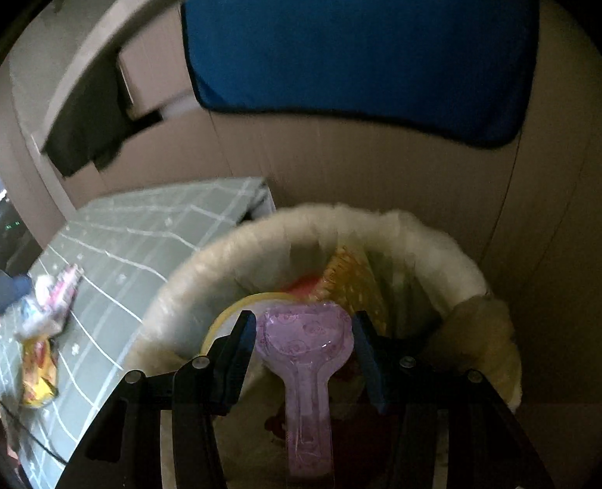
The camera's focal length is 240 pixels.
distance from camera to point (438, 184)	0.22 m
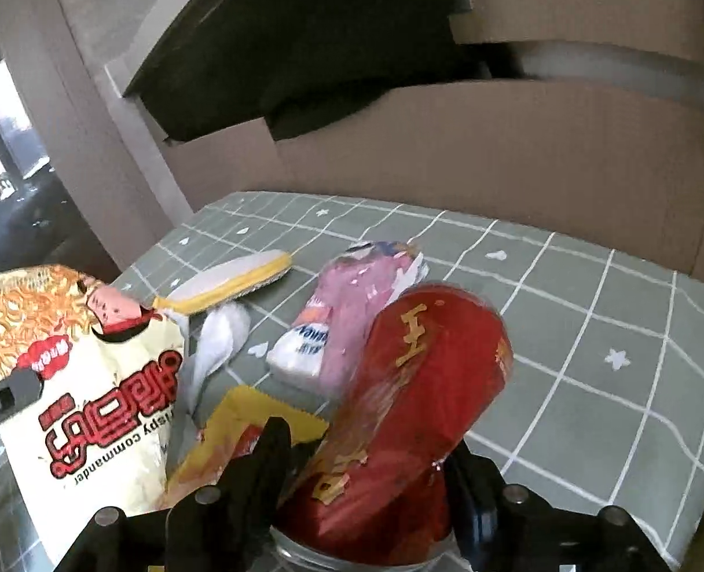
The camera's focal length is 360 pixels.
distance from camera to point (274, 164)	0.44 m
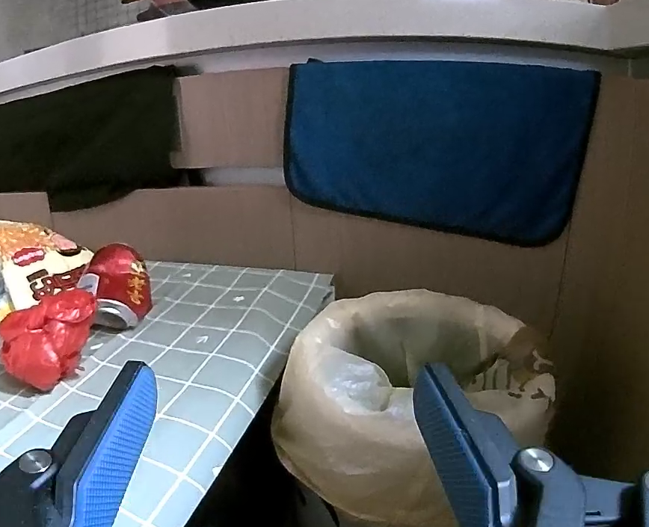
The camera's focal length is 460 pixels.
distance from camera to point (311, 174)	0.56 m
